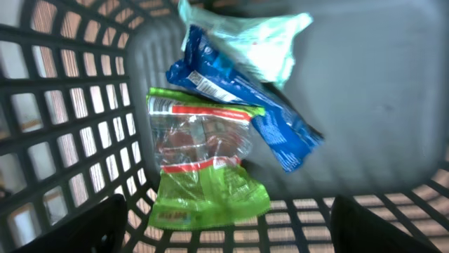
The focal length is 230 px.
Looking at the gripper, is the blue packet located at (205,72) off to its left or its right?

left

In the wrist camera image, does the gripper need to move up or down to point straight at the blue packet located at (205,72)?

up

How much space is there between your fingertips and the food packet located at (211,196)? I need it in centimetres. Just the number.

16.3

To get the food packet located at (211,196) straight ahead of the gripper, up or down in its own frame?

down

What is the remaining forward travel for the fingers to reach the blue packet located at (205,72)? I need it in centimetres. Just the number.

14.3

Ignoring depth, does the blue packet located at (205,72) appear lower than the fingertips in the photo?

no

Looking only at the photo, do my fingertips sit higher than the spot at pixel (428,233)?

yes

